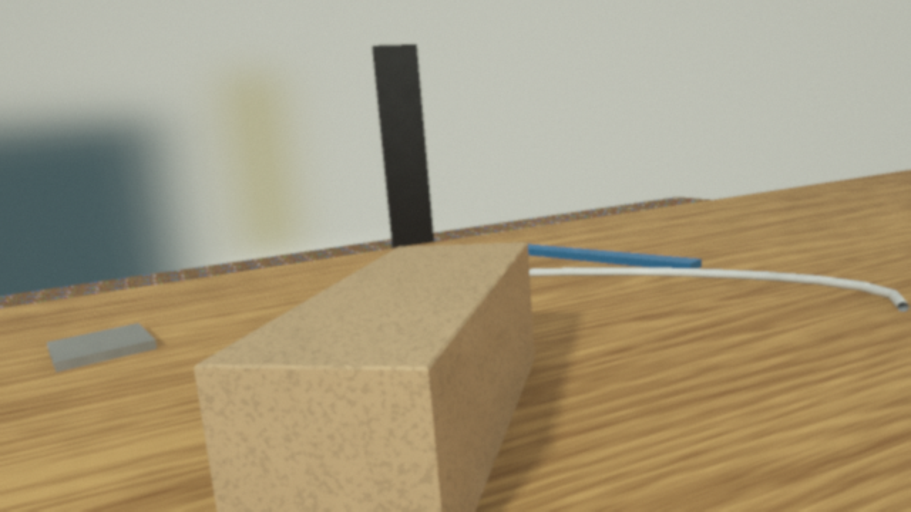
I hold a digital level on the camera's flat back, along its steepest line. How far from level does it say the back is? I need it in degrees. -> 79°
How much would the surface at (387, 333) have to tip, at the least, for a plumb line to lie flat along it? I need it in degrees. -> 90°
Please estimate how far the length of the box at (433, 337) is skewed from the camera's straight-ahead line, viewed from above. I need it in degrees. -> 15°
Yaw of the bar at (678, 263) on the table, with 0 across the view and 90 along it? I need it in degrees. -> 46°
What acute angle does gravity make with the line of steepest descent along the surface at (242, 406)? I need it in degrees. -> 0°
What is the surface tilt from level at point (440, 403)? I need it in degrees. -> 90°
